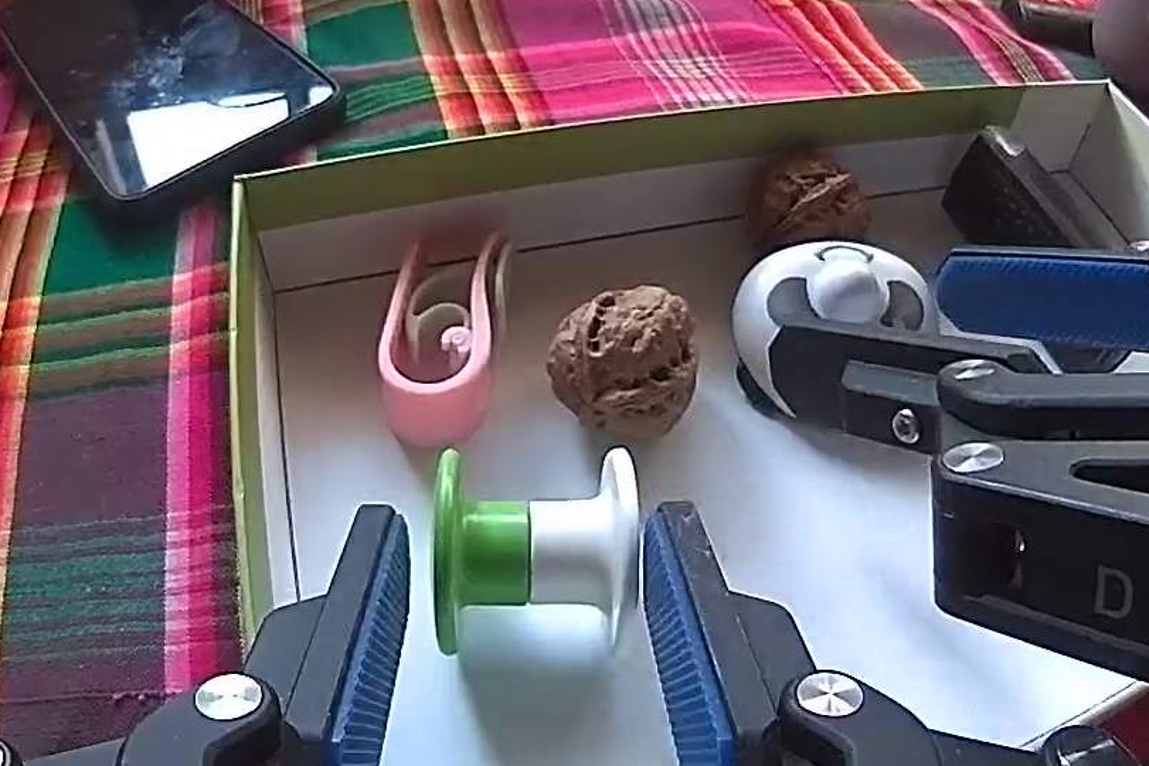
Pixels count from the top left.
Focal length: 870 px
Which side of the phone seen at 157,82, right or left in the image, would need padding to protect it from a sideways knock against the pink clip seen at 441,324? Return JSON.
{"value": "right"}

Quick one: tapping the pink clip seen at 441,324 to move it farther from the phone seen at 157,82. right or left side, as seen in the image? Return JSON.
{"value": "left"}

